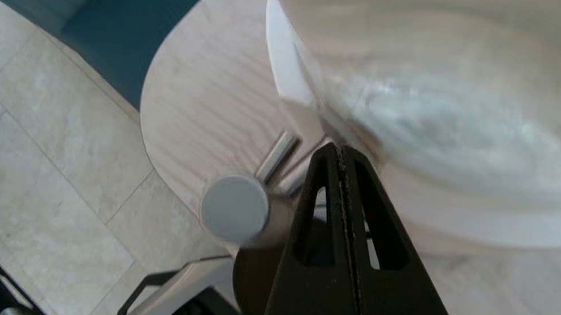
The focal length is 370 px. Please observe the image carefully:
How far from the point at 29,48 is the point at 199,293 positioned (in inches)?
56.20

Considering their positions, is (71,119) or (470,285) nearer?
(470,285)

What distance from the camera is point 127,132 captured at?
1.401 m

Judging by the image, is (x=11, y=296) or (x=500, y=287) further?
(x=11, y=296)

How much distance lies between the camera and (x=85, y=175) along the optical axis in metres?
1.414

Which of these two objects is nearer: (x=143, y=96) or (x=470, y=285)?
(x=470, y=285)

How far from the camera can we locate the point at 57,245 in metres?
1.374

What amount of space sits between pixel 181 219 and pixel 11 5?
0.725 metres

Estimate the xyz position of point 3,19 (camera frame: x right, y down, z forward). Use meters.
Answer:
(-1.278, -0.638, 1.793)

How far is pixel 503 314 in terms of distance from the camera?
310mm

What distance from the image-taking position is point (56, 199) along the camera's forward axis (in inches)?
56.34

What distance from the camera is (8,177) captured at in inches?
60.37

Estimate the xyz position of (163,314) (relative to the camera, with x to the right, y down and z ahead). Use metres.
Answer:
(-0.298, 0.402, 0.936)

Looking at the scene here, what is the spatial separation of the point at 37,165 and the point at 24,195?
12.7 centimetres

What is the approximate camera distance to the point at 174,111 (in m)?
0.465

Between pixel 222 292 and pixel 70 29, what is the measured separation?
0.817 m

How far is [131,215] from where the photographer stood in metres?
1.308
